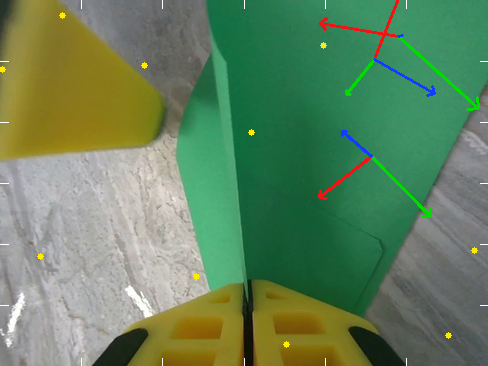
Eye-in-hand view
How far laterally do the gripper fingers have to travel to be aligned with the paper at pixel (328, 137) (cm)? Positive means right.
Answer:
2.5
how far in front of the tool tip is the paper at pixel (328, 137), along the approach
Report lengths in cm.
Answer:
2.1
